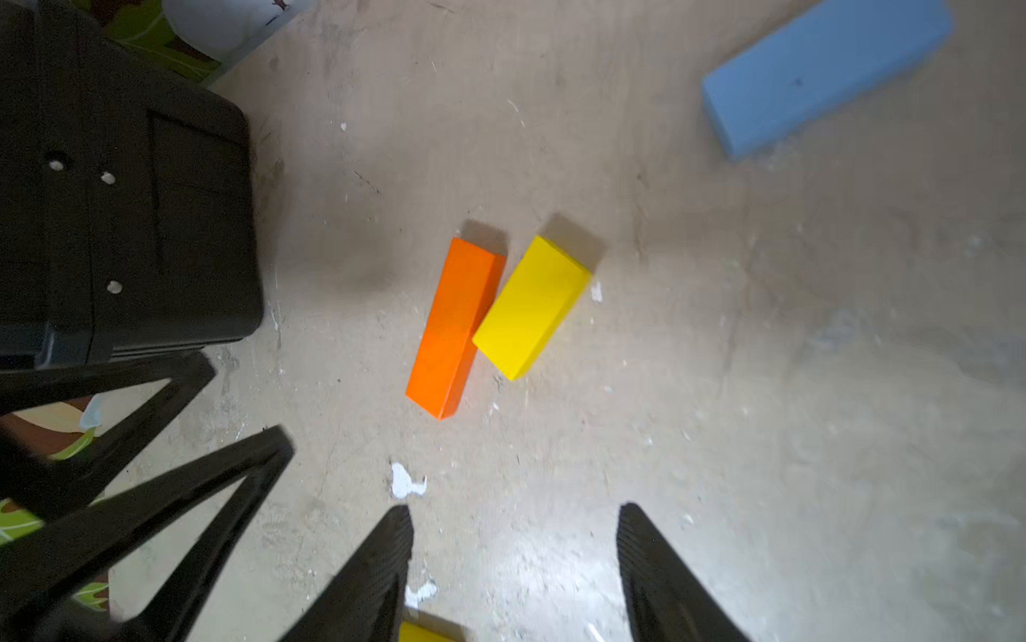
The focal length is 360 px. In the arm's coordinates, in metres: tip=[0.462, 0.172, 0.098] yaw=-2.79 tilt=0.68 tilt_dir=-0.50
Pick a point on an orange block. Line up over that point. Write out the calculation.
Orange block: pixel (472, 270)
Spot straight below the gripper: (598, 439)
Offset right in the picture: about -0.061 m
Offset up in the picture: about 0.077 m
Picture right, in the arm's axes = (cos(yaw), sin(yaw)) = (cos(-2.79), sin(-2.79)) = (-0.939, -0.344)
Picture up, in the arm's axes = (-sin(yaw), cos(yaw)) = (0.344, -0.939)
Move = offset right * picture right + offset up * picture up = -0.061 * (-0.939, -0.344) + 0.077 * (0.344, -0.939) = (0.084, -0.051) m
New position = tip + move = (0.462, 0.172) + (0.084, -0.051) = (0.546, 0.121) m
Length of the move = sqrt(0.084^2 + (-0.051)^2) = 0.098 m
Lined up before moving (within 0.02 m)? 0.098 >= 0.02, so no
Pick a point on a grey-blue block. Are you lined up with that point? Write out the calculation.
Grey-blue block: pixel (849, 43)
Spot straight below the gripper: (598, 439)
Offset right in the picture: about 0.087 m
Offset up in the picture: about 0.135 m
Picture right, in the arm's axes = (cos(yaw), sin(yaw)) = (cos(-2.79), sin(-2.79)) = (-0.939, -0.344)
Picture up, in the arm's axes = (-sin(yaw), cos(yaw)) = (0.344, -0.939)
Move = offset right * picture right + offset up * picture up = 0.087 * (-0.939, -0.344) + 0.135 * (0.344, -0.939) = (-0.035, -0.157) m
New position = tip + move = (0.462, 0.172) + (-0.035, -0.157) = (0.427, 0.015) m
Length of the move = sqrt((-0.035)^2 + (-0.157)^2) = 0.161 m
Lined up (within 0.02 m)? 0.161 >= 0.02, so no
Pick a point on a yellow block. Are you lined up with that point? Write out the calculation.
Yellow block: pixel (546, 284)
Spot straight below the gripper: (598, 439)
Offset right in the picture: about -0.020 m
Offset up in the picture: about 0.068 m
Picture right, in the arm's axes = (cos(yaw), sin(yaw)) = (cos(-2.79), sin(-2.79)) = (-0.939, -0.344)
Picture up, in the arm's axes = (-sin(yaw), cos(yaw)) = (0.344, -0.939)
Move = offset right * picture right + offset up * picture up = -0.020 * (-0.939, -0.344) + 0.068 * (0.344, -0.939) = (0.042, -0.057) m
New position = tip + move = (0.462, 0.172) + (0.042, -0.057) = (0.504, 0.115) m
Length of the move = sqrt(0.042^2 + (-0.057)^2) = 0.071 m
Lined up (within 0.02 m)? 0.071 >= 0.02, so no
